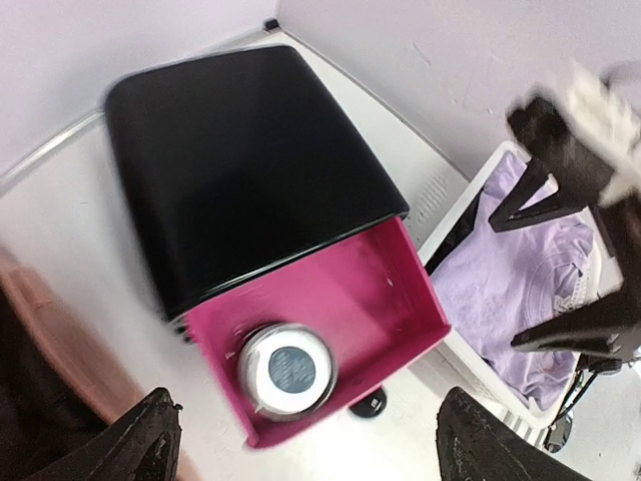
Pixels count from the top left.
hey, could you tell me where the small round jar is compared to the gripper's fingertips? i'd like x, y, z in meters, with the camera's axes being x forward, y right, z down. (0.112, -0.014, 0.033)
